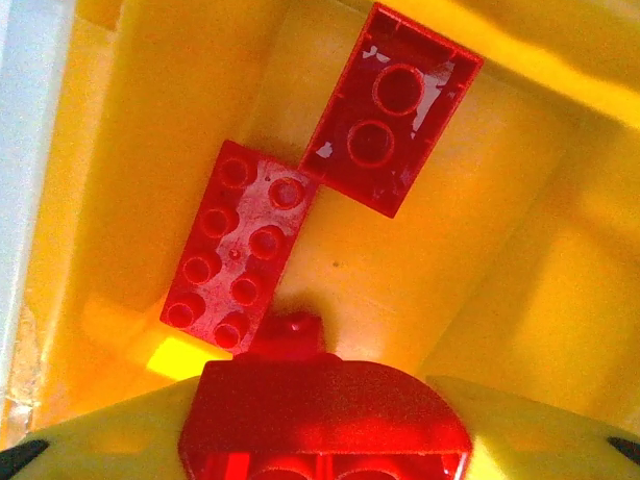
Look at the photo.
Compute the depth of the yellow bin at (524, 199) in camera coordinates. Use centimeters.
Close to 13.5 centimeters.

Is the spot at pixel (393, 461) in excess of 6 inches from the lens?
no

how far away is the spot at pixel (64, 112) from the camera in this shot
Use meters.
0.066 meters or so.

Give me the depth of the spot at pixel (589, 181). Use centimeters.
It's 11.3 centimeters away.

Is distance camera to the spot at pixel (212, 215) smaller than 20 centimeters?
yes

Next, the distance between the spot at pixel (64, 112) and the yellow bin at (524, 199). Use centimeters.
About 13.0 centimeters apart.

